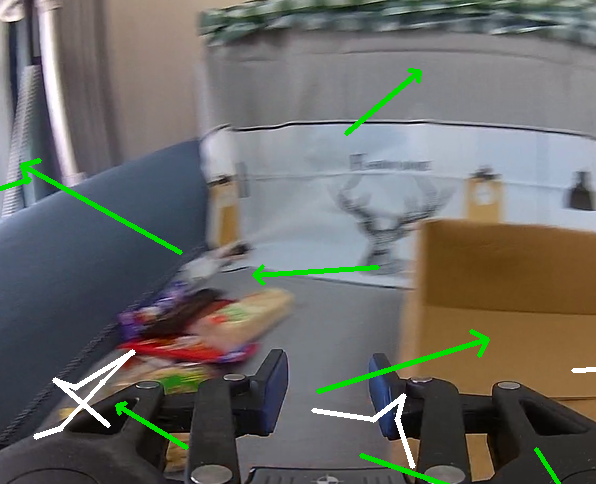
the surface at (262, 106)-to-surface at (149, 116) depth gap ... 300 mm
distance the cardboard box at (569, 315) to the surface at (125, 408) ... 445 mm
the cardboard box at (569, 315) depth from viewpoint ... 360 mm
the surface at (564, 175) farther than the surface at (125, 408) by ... 435 mm
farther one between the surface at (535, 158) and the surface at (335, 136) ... the surface at (335, 136)
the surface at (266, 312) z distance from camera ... 428 mm
